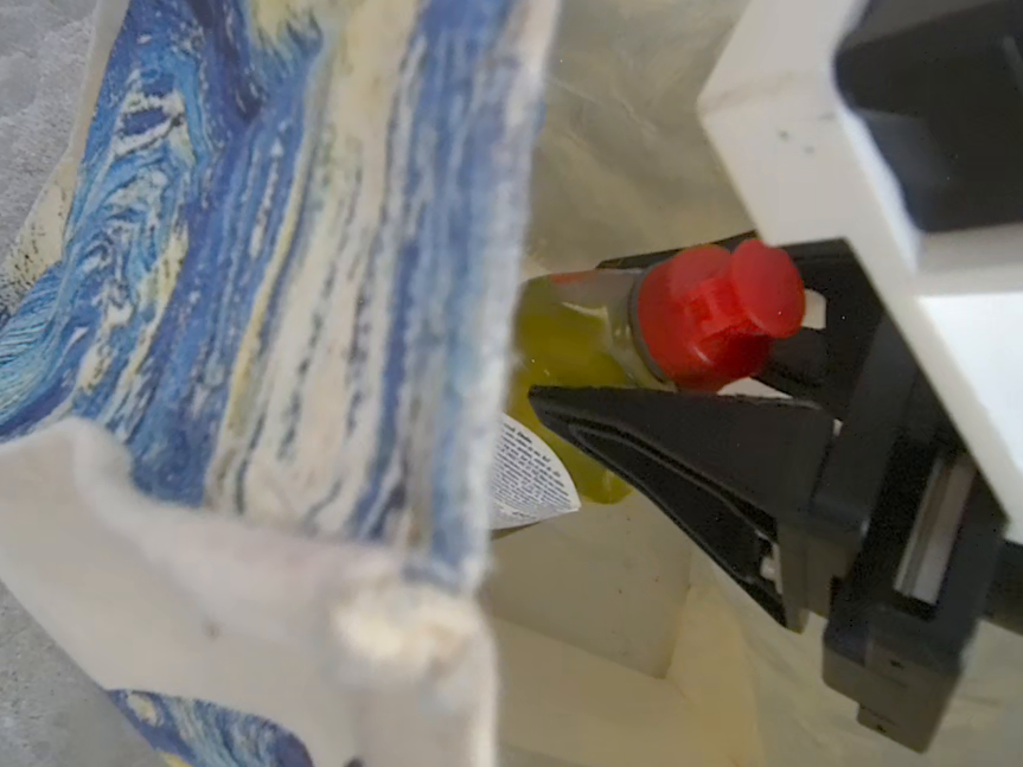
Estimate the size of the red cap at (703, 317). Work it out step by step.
True span: about 3.6 cm
Endpoints: (642, 342), (800, 280)
Apparent span = sqrt((800 - 642)^2 + (342 - 280)^2) = 170 px
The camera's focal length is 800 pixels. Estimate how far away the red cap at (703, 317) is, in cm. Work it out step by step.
Distance from the camera = focal length * true span / apparent span = 800 * 3.6 / 170 = 16.9 cm
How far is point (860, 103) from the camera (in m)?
0.095
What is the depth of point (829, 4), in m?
0.099
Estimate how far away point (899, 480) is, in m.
0.142
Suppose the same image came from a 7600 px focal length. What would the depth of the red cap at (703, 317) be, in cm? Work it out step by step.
Distance from the camera = focal length * true span / apparent span = 7600 * 3.6 / 170 = 160.9 cm
